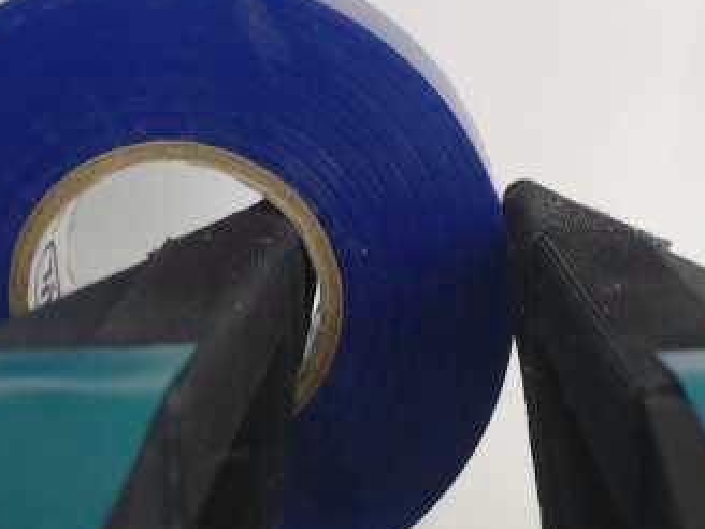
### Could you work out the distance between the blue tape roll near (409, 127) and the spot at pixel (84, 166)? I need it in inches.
roughly 1.3 inches

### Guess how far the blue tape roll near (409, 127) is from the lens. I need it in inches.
roughly 5.5 inches

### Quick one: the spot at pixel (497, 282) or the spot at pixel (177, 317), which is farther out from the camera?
the spot at pixel (497, 282)

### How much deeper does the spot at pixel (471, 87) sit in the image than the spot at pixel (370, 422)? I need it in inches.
roughly 2.7 inches

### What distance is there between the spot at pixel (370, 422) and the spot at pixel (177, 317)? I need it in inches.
roughly 2.0 inches

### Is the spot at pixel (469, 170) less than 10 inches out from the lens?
yes

